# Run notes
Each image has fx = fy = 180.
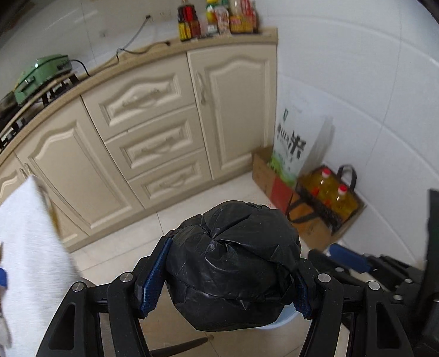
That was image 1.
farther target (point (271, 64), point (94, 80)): point (271, 64)
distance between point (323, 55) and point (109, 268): 135 cm
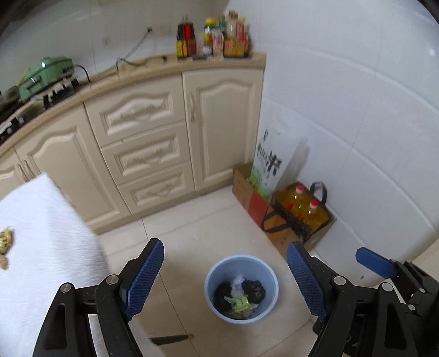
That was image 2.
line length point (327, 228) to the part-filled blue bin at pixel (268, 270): 38 cm
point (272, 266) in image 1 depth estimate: 8 cm
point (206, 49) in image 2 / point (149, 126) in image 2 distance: 49 cm
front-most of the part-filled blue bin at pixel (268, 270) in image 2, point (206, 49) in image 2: the part-filled blue bin at pixel (268, 270) in image 2
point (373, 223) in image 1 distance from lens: 55 cm
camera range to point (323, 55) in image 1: 47 cm
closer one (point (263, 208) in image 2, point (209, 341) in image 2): point (209, 341) in image 2
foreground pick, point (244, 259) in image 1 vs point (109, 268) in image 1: point (244, 259) in image 1
